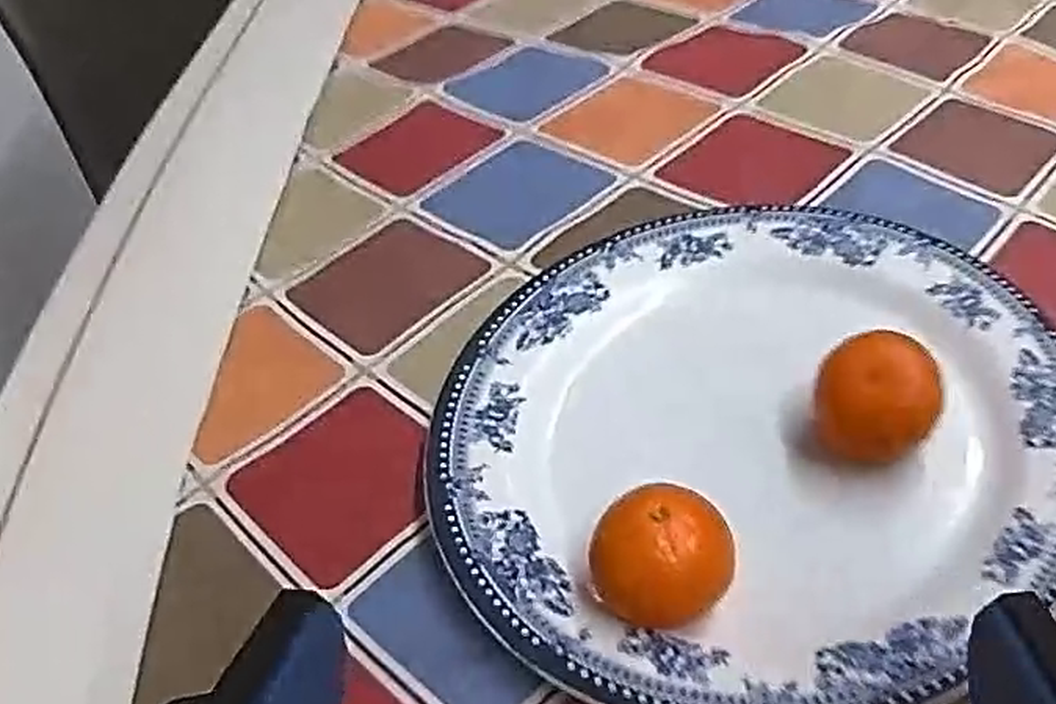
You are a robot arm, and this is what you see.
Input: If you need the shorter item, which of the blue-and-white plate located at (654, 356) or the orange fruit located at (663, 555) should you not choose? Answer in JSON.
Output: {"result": "the blue-and-white plate"}
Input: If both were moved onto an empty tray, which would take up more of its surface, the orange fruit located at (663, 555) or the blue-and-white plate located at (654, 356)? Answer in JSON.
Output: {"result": "the blue-and-white plate"}
